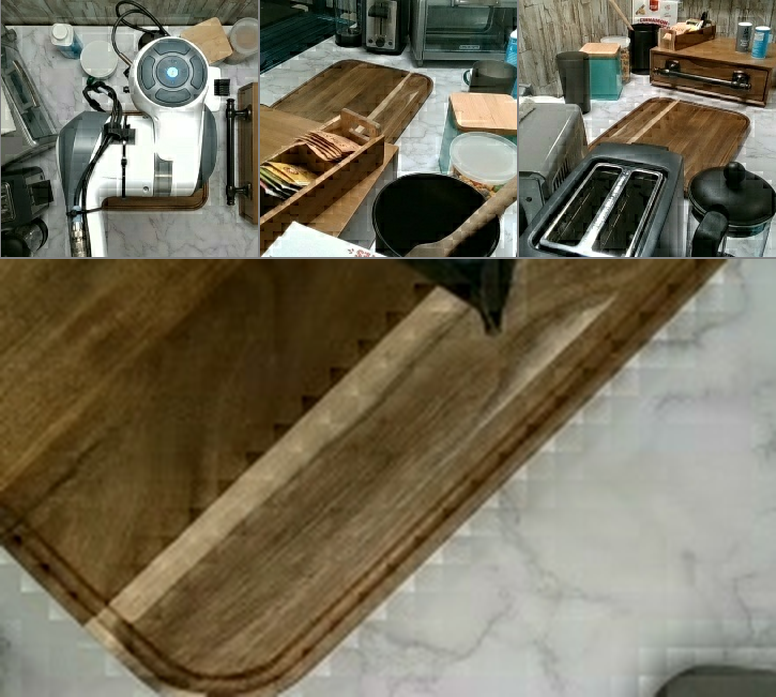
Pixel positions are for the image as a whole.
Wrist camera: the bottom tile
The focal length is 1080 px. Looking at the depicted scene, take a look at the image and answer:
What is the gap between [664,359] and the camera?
53.6 centimetres

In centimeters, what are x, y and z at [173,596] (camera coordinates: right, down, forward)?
(-10.1, 5.7, 51.6)

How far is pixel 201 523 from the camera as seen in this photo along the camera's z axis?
1.699 ft

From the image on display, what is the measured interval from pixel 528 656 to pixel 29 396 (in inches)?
10.57

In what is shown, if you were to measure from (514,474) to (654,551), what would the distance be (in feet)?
0.261

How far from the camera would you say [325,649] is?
0.513 m

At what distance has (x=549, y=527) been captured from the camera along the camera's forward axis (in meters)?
0.530

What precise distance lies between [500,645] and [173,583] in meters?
0.160

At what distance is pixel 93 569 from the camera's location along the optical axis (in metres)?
0.518

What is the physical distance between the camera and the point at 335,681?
1.729ft

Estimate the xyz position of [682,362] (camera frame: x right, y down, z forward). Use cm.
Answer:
(14.7, -5.8, 53.6)

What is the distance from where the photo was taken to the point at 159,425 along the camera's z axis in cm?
52.2

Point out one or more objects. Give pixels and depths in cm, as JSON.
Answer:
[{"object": "cutting board", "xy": [265, 379], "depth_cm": 52.2}, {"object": "marble counter", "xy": [599, 589], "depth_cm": 52.7}]

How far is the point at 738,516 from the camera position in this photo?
0.530 meters

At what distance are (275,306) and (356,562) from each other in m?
0.128
